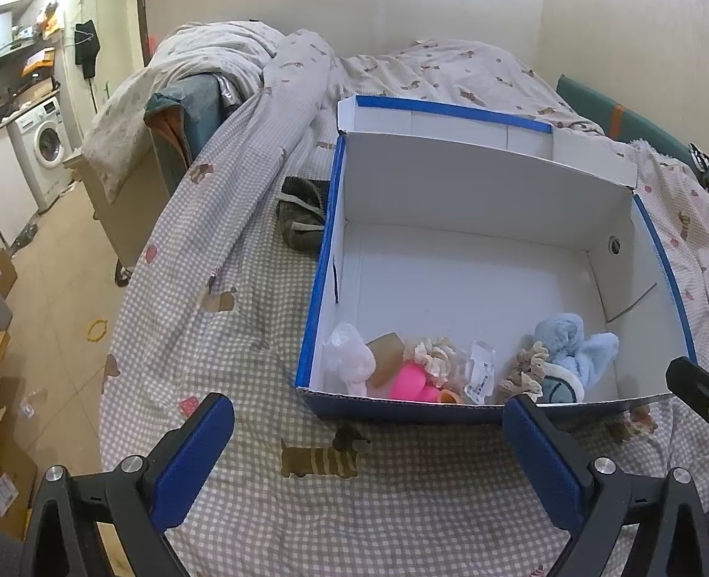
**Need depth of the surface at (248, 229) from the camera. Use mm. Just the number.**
413

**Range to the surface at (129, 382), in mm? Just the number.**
268

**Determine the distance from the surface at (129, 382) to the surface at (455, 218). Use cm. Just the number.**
39.9

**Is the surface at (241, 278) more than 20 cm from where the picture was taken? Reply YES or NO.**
YES

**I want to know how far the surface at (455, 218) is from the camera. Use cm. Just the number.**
34.8

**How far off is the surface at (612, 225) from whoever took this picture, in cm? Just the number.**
30.0

